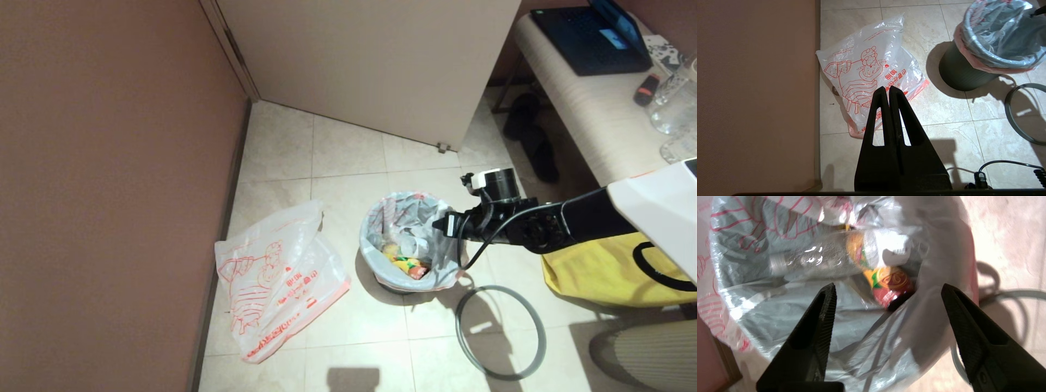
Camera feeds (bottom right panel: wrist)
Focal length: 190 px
<question>How far from the camera would you say the spot at (1033, 327) is?</question>
<answer>14.8 inches</answer>
<question>What's the camera depth reading for the spot at (1022, 246)?</question>
<answer>13.3 inches</answer>
<question>Which has the larger depth value, the spot at (1005, 327) or the yellow-red packet at (890, 281)?</question>
<answer>The spot at (1005, 327)</answer>
<question>Is the spot at (721, 388) less than 20 inches out from the lens? (Y/N)</question>
<answer>N</answer>
<question>Need to know the nearer one: the spot at (1025, 213) or the spot at (716, 334).</question>
<answer>The spot at (1025, 213)</answer>
<question>Work out how far the spot at (1015, 288) is from the camera's viewpoint.</question>
<answer>14.3 inches</answer>
